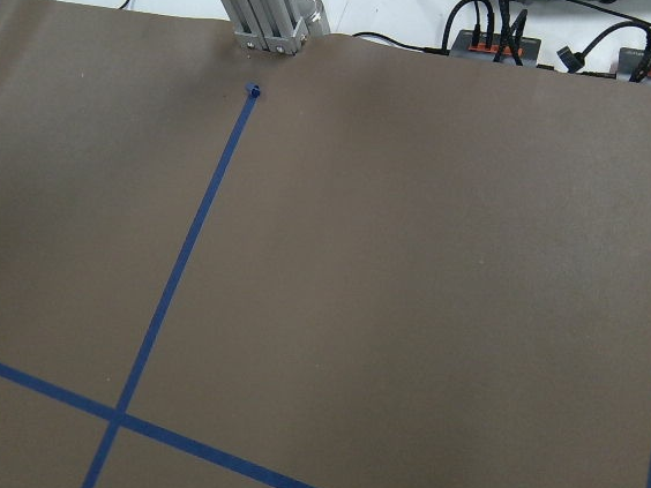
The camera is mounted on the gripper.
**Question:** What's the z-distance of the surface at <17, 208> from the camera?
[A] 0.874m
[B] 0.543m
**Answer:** B

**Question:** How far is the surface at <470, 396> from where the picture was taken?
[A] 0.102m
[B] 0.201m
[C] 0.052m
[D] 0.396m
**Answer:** D

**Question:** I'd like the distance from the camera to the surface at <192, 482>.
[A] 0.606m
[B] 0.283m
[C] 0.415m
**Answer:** C

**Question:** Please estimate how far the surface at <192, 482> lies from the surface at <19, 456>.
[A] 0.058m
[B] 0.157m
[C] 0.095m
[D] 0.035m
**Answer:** B

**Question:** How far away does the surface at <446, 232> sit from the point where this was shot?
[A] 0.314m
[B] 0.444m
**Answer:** B

